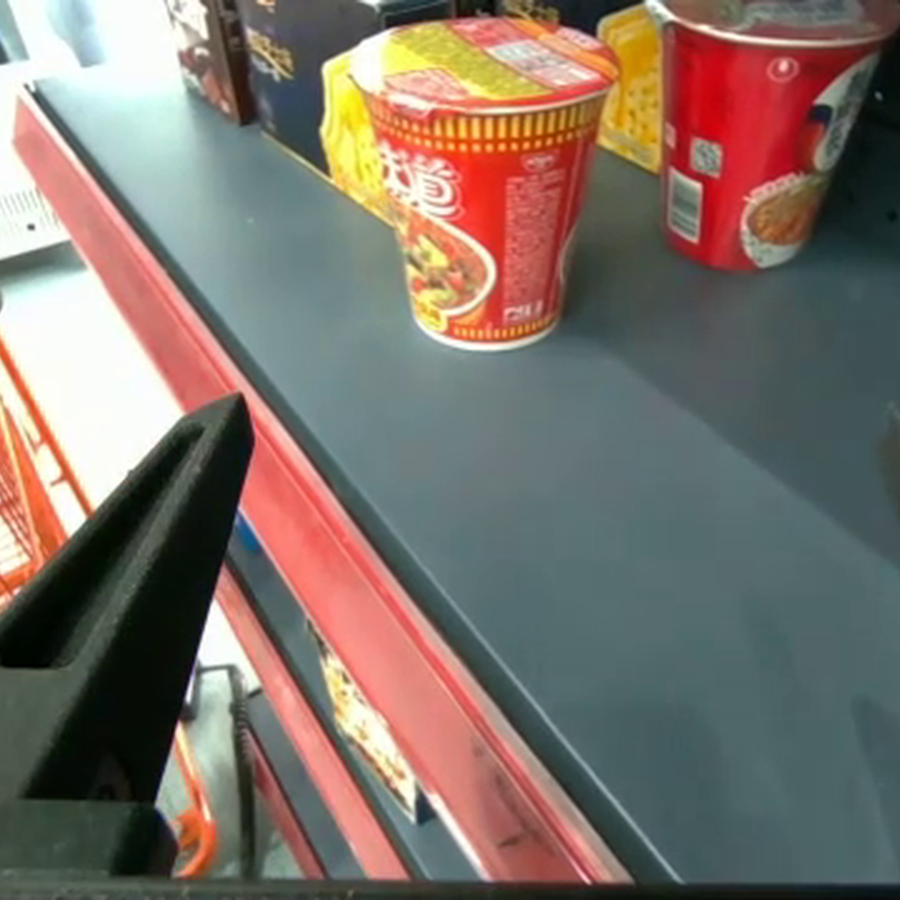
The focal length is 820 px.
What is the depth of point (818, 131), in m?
0.36
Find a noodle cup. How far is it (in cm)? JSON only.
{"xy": [483, 88], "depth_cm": 29.1}
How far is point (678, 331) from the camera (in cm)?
37.8
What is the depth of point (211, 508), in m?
0.10
